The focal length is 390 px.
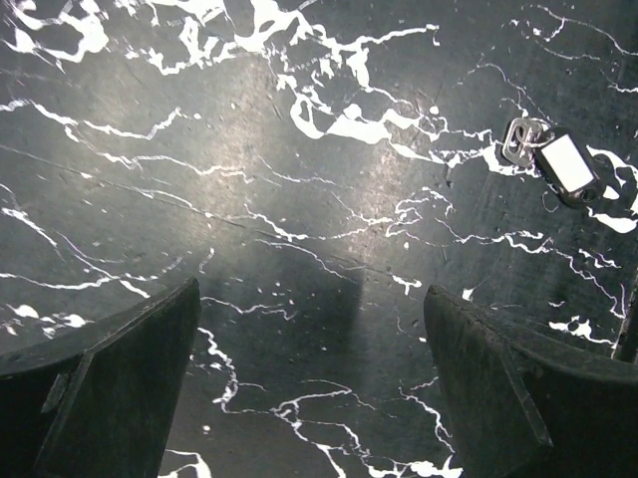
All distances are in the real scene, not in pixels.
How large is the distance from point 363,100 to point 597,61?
0.445 ft

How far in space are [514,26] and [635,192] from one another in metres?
0.116

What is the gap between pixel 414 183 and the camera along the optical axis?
0.202m

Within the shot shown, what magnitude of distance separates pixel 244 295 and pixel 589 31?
0.770ft

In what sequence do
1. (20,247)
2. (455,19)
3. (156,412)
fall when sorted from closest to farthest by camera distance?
(156,412)
(20,247)
(455,19)

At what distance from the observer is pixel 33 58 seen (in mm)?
178

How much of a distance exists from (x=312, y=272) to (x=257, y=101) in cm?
8.9

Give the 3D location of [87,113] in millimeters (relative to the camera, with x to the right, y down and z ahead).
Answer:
(-105, -60, 182)

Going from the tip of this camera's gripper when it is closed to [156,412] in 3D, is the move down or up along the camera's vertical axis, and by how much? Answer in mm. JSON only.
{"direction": "down", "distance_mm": 30}

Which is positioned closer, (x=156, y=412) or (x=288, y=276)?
(x=156, y=412)

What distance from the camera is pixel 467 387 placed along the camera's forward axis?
0.341ft

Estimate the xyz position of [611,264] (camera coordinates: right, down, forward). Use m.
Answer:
(0.170, 0.013, 0.218)

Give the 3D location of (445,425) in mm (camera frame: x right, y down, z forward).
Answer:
(72, 99, 209)

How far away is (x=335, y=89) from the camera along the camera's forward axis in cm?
19.6

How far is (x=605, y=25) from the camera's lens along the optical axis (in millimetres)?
213

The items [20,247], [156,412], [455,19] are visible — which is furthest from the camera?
[455,19]

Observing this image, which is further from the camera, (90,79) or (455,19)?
(455,19)

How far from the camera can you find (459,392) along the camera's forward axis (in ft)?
0.361

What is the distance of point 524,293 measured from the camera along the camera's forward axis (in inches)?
8.36

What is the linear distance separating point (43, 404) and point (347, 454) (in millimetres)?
173

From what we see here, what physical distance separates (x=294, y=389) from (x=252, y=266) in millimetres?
66

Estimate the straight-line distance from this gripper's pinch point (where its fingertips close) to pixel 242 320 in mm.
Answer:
58

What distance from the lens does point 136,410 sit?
0.098m

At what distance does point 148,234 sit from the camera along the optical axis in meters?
0.187

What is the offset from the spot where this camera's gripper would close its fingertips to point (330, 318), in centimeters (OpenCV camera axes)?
(1.1, 2.0, 5.0)

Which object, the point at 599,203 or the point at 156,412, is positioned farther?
the point at 599,203

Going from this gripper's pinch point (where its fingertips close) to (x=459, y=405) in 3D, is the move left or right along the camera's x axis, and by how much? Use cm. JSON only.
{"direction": "right", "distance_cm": 4.4}
